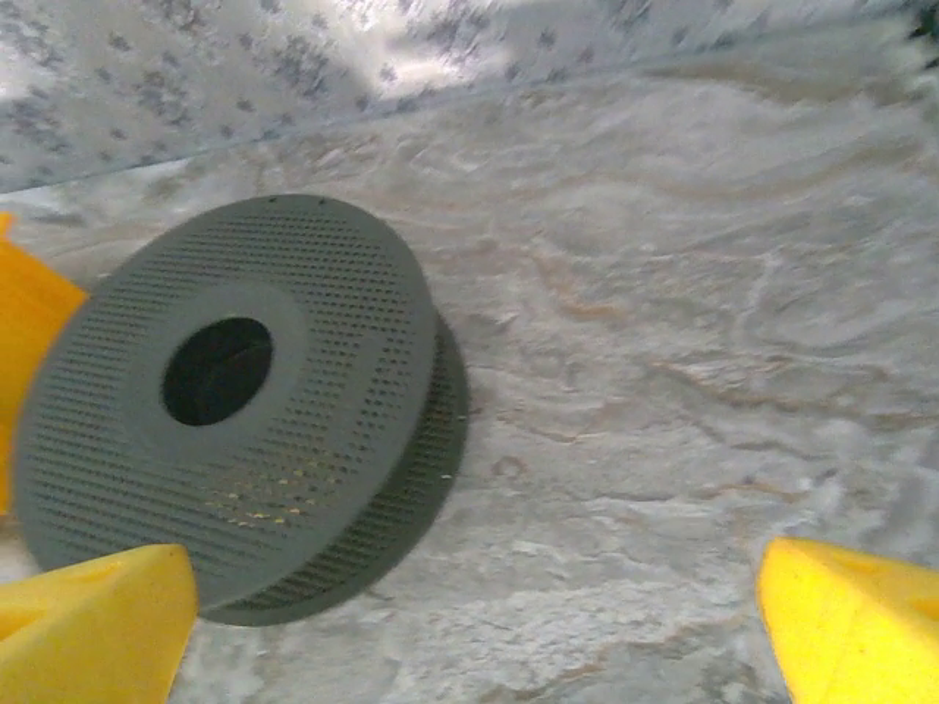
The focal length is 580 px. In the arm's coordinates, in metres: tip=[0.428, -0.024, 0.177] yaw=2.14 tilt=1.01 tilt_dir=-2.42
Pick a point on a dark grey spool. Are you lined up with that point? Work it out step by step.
Dark grey spool: at (253, 402)
Going straight down, the gripper lands at: (572, 648)
Offset right in the picture ~ -0.115 m
Offset up in the picture ~ 0.090 m
Picture right, in the arm's axes = (cos(yaw), sin(yaw)) = (cos(2.14), sin(2.14)) = (-0.539, 0.842)
Picture up, in the arm's axes = (-sin(yaw), cos(yaw)) = (-0.842, -0.539)
Move = offset right * picture right + offset up * picture up = -0.115 * (-0.539, 0.842) + 0.090 * (-0.842, -0.539) = (-0.014, -0.145) m
New position = tip + move = (0.428, -0.024) + (-0.014, -0.145) = (0.414, -0.169) m
Length of the move = sqrt((-0.014)**2 + (-0.145)**2) = 0.146 m
Lined up (within 0.02 m)? 0.146 >= 0.02, so no
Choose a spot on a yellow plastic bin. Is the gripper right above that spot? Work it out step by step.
Yellow plastic bin: at (40, 299)
Going straight down, the gripper lands at: (572, 648)
Offset right in the picture ~ -0.295 m
Offset up in the picture ~ 0.194 m
Picture right, in the arm's axes = (cos(yaw), sin(yaw)) = (cos(2.14), sin(2.14)) = (-0.539, 0.842)
Picture up, in the arm's axes = (-sin(yaw), cos(yaw)) = (-0.842, -0.539)
Move = offset right * picture right + offset up * picture up = -0.295 * (-0.539, 0.842) + 0.194 * (-0.842, -0.539) = (-0.004, -0.353) m
New position = tip + move = (0.428, -0.024) + (-0.004, -0.353) = (0.424, -0.377) m
Length of the move = sqrt((-0.004)**2 + (-0.353)**2) = 0.353 m
Lined up (within 0.02 m)? 0.353 >= 0.02, so no
